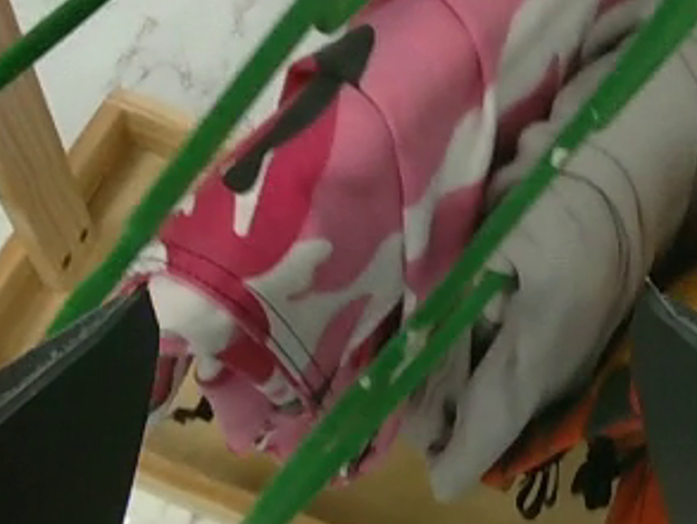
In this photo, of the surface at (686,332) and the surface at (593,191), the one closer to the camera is the surface at (686,332).
